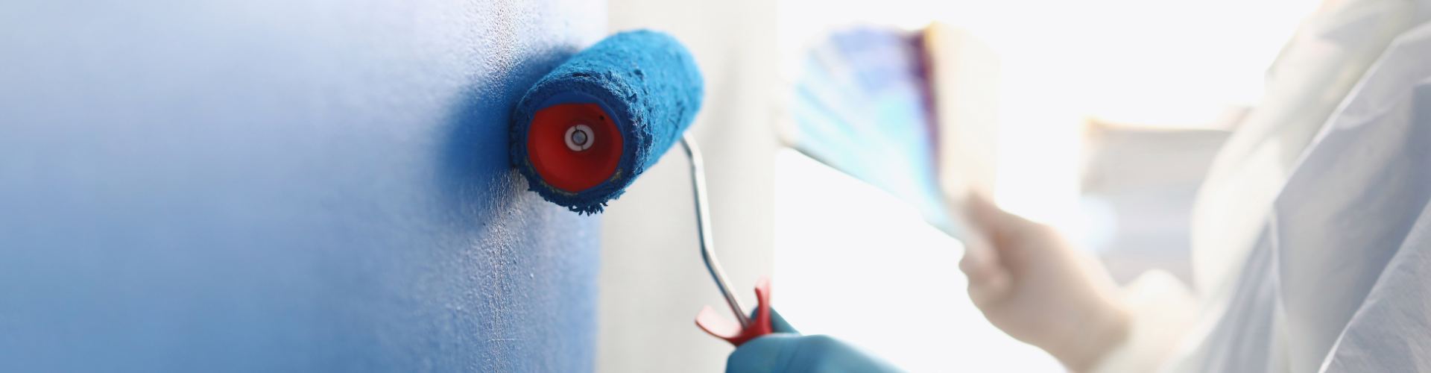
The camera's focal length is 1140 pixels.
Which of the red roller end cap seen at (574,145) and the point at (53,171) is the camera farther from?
The red roller end cap seen at (574,145).
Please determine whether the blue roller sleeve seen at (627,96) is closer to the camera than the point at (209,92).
No.
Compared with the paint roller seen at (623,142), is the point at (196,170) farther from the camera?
No.
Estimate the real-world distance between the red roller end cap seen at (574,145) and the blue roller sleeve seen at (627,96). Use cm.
3.2 cm.
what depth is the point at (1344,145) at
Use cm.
57.6 cm.
